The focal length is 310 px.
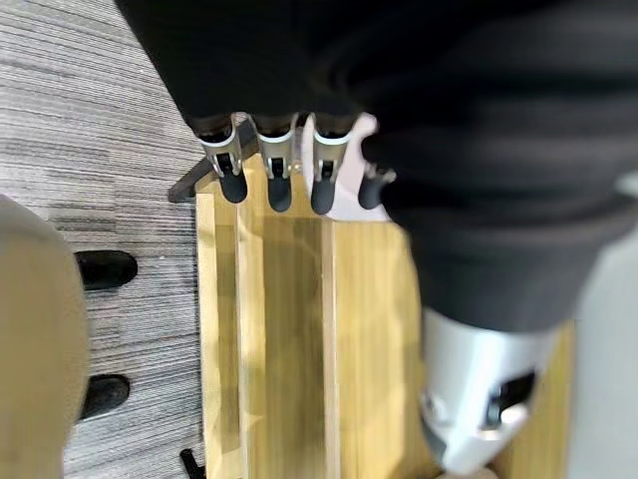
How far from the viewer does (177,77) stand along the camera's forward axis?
0.228 feet

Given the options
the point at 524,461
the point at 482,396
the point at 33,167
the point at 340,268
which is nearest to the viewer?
the point at 482,396

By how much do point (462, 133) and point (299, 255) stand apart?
373 millimetres

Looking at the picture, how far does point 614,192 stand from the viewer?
0.152 ft

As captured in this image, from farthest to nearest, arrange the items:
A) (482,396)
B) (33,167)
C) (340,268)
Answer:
(33,167) > (340,268) > (482,396)

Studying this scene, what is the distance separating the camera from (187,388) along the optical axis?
0.616 metres

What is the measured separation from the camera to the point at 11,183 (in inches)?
18.31

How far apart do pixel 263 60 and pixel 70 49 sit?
0.663 metres

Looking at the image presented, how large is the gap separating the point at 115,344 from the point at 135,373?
65 mm

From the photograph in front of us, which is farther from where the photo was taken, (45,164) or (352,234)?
(45,164)

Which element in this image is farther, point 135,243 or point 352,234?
point 135,243

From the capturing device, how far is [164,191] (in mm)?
576

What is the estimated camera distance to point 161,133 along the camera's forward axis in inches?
22.40

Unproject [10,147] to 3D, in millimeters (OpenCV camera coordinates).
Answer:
(-481, -168, 462)

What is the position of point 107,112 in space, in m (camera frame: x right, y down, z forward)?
(-0.373, -0.247, 0.524)

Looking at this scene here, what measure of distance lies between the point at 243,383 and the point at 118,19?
635 millimetres

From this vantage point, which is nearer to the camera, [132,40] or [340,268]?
[340,268]

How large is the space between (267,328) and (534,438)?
311 mm

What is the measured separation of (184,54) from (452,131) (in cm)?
5.4

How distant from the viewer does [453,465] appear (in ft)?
0.233

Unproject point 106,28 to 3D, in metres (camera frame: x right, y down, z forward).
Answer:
(-0.374, -0.388, 0.518)

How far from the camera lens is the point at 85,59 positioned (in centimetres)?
50.6

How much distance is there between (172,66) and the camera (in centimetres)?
6.6
